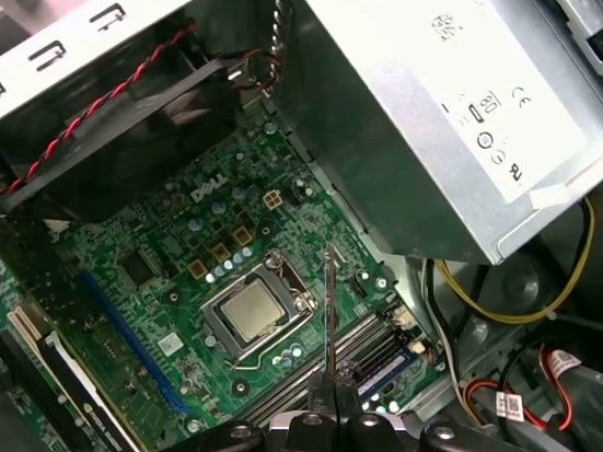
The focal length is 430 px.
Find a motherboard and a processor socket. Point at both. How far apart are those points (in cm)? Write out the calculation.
Motherboard: at (169, 316), depth ≈ 28.7 cm
Processor socket: at (248, 314), depth ≈ 28.7 cm
Offset across the image ≈ 5.3 cm
Depth offset = 28.7 - 28.7 = 0.0 cm
Total distance = √(offset across the image² + depth offset²) = √(5.3² + 0.0²) = 5.3 cm
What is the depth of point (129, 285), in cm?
28.5
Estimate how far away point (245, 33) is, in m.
0.21
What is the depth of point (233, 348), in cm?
28.5
